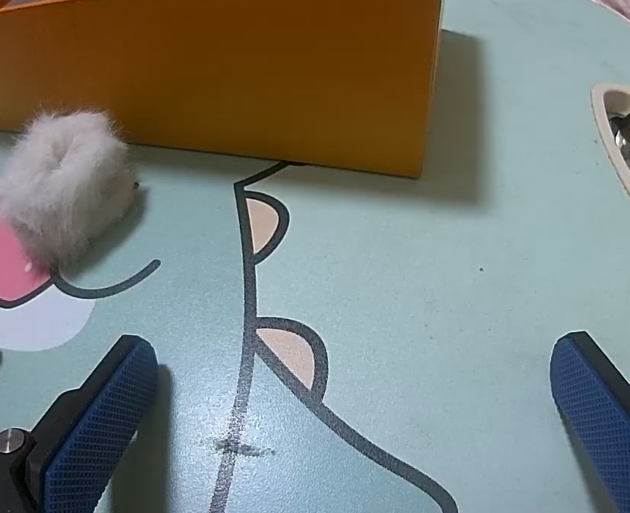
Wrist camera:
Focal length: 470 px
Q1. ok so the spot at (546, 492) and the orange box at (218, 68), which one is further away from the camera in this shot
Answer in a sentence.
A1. Measured from the camera, the farther of the spot at (546, 492) and the orange box at (218, 68) is the orange box at (218, 68).

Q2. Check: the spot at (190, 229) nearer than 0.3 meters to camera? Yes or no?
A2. yes

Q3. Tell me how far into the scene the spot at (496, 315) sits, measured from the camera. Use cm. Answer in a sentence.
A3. The distance between the lens and the spot at (496, 315) is 13.2 centimeters.

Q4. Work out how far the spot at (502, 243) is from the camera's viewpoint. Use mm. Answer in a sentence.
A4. The spot at (502, 243) appears at a camera distance of 147 millimeters.

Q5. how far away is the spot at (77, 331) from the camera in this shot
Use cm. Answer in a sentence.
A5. The spot at (77, 331) appears at a camera distance of 13.9 centimeters.

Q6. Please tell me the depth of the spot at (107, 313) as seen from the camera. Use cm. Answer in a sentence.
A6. Measured from the camera, the spot at (107, 313) is 14.2 centimeters away.

